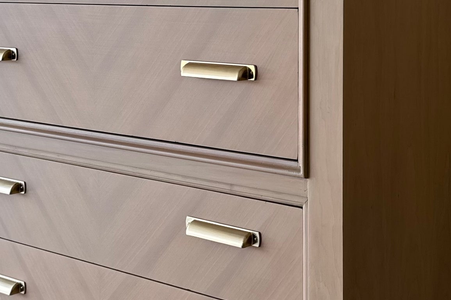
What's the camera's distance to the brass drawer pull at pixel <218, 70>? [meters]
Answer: About 1.43 m.
